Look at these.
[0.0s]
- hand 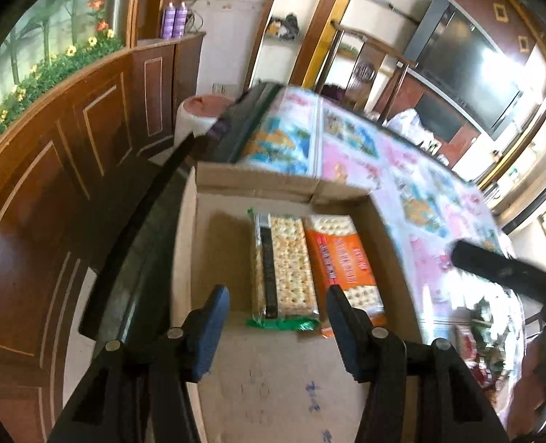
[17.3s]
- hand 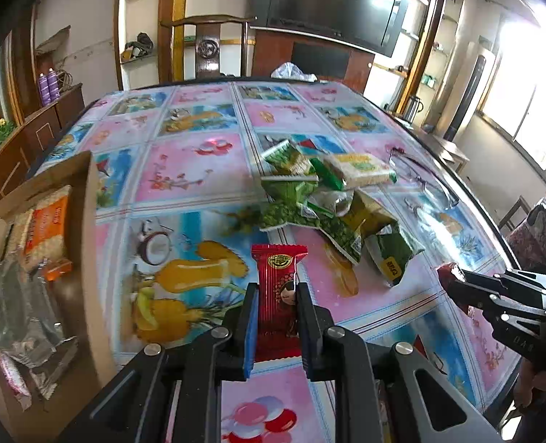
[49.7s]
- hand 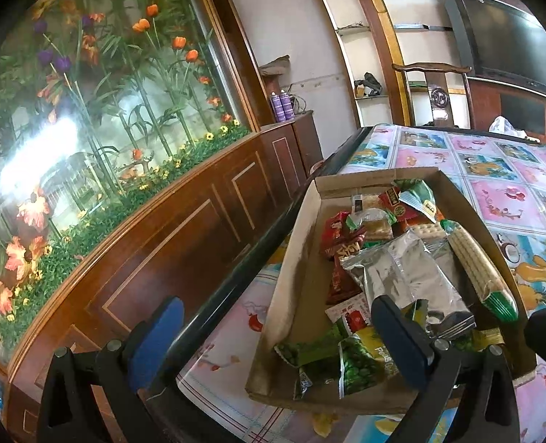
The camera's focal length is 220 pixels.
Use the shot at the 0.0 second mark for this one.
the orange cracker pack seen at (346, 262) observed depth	19.6 centimeters
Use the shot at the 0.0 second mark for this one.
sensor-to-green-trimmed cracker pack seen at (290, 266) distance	17.8 centimeters
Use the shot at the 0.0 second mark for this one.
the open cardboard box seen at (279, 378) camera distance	13.9 centimeters
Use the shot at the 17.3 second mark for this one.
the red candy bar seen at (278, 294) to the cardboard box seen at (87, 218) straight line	19.0 centimeters
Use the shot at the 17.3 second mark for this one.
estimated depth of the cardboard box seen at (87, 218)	15.7 centimeters
